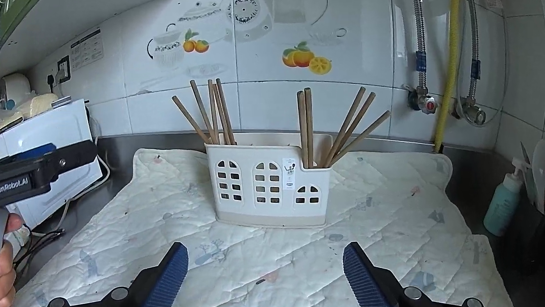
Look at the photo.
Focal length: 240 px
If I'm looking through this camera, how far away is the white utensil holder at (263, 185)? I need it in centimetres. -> 36.9
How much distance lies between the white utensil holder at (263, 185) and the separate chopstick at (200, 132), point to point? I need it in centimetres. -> 12.6
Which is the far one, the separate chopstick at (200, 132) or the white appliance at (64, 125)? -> white appliance
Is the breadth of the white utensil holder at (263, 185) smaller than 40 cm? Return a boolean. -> true
